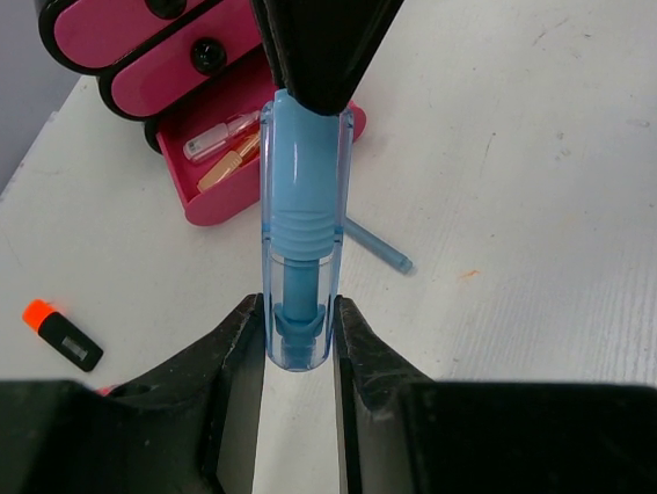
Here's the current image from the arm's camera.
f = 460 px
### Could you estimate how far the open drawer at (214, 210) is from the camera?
0.405 meters

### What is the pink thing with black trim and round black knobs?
A small set of drawers

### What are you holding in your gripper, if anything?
You are holding a light blue object with a clear plastic cover.

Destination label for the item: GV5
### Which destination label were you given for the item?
GV5

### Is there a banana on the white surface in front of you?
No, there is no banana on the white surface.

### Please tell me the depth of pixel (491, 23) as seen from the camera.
0.419 meters

